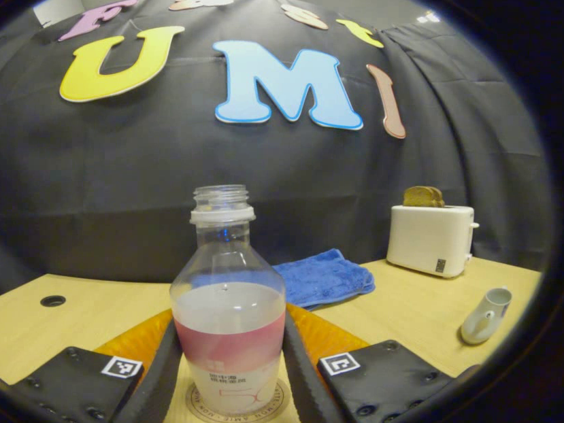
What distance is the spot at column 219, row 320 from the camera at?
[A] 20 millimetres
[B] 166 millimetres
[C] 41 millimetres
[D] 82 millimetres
D
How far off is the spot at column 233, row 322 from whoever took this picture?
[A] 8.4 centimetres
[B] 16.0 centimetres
A
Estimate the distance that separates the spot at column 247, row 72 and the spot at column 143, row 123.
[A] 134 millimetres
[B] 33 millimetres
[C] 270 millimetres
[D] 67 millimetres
C
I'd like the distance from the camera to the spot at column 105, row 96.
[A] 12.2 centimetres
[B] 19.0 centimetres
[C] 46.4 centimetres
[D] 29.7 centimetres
D
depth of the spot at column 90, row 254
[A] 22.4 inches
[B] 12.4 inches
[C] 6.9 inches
B
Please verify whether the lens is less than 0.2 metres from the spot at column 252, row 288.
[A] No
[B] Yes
B
